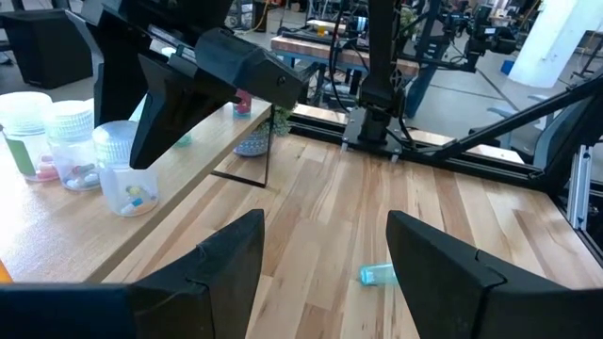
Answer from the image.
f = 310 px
Operator: In this picture, how far from the camera is the fallen bottle at pixel column 377, row 274?
Robot: 36.9 cm
Operator: dist the spot at pixel column 562, row 207 to the fallen bottle at pixel column 377, row 274?
Robot: 45.3 cm
Operator: Need the farther of the spot at pixel column 159, row 69 and the spot at pixel column 547, row 232 from the camera.
Robot: the spot at pixel column 547, row 232
Operator: In terms of distance to the camera, which is greater: the spot at pixel column 265, row 68 or the spot at pixel column 481, row 210?
Robot: the spot at pixel column 481, row 210
Operator: Depth estimate for the spot at pixel column 562, row 207, please.
Robot: 57.3 cm
Operator: How far away does the spot at pixel column 252, row 137 sit from the point where this was shot?
Robot: 54.1 cm
Operator: What's the straight distance from the spot at pixel column 481, row 210 over to the spot at pixel column 252, row 137?
Robot: 42.3 cm
Operator: How far into the scene is the spot at pixel column 324, row 188, counting from the camera?
Robot: 52.8 cm
